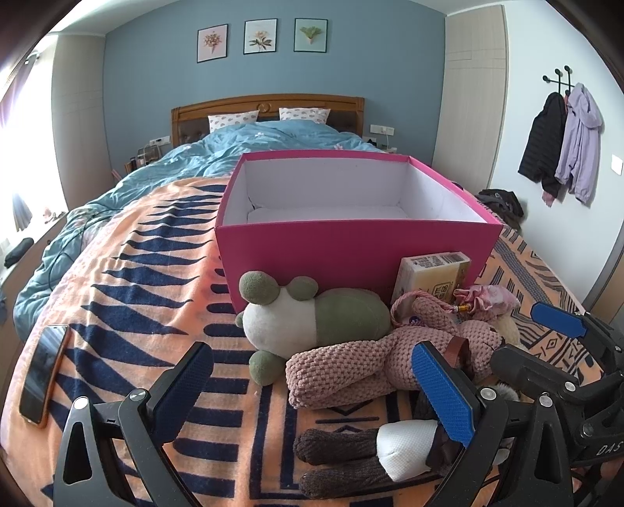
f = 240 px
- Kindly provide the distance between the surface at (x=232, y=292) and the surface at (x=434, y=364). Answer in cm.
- Around 17.0 centimeters
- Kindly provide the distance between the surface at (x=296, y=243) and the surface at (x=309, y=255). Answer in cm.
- Around 1.6 centimeters
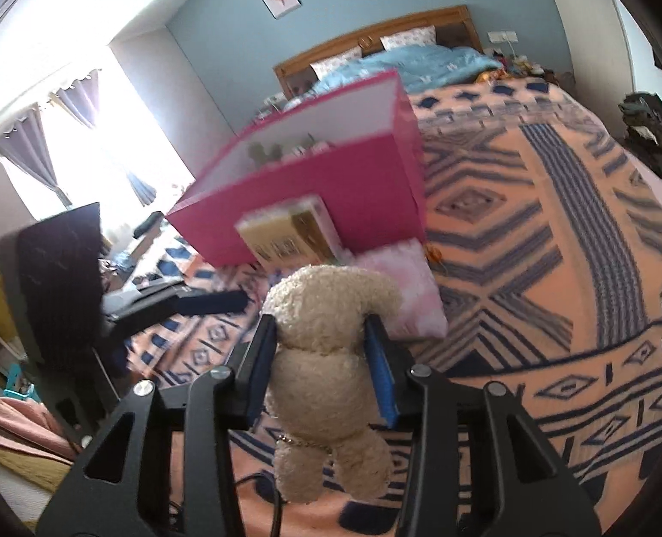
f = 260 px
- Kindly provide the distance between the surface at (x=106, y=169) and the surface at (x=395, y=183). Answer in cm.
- Around 262.6 centimeters
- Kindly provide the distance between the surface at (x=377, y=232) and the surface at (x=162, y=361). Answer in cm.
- Around 28.2 centimeters
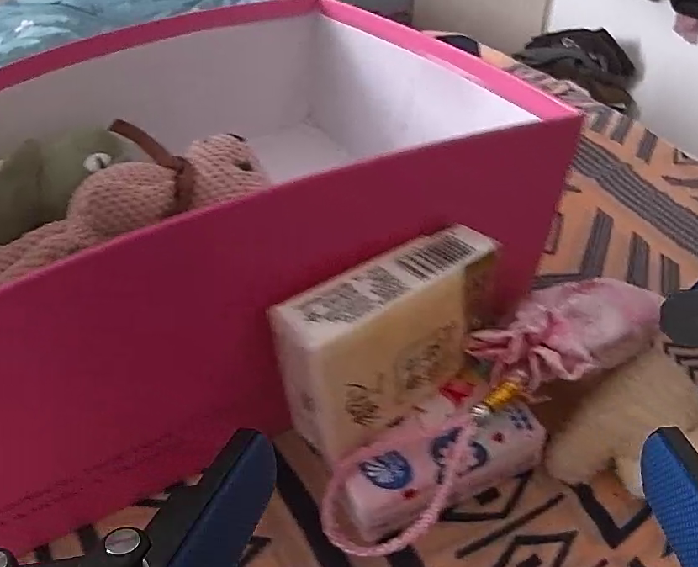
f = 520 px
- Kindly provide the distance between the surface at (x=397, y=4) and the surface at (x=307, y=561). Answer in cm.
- Around 256.1 centimeters
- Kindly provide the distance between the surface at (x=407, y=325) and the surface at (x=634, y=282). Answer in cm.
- Around 18.6 centimeters
